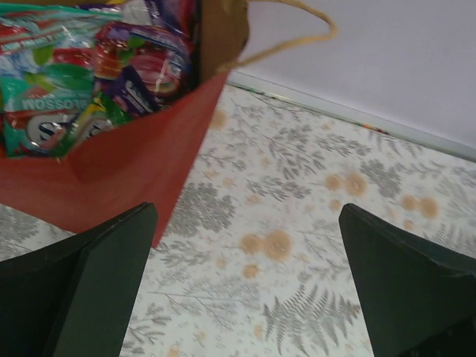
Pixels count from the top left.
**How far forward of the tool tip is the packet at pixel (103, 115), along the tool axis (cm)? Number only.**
15.5

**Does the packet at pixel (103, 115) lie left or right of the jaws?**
left

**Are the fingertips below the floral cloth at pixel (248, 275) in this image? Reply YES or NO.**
NO.

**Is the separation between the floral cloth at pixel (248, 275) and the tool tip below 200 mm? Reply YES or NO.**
NO.

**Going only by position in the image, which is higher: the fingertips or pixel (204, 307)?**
The fingertips.

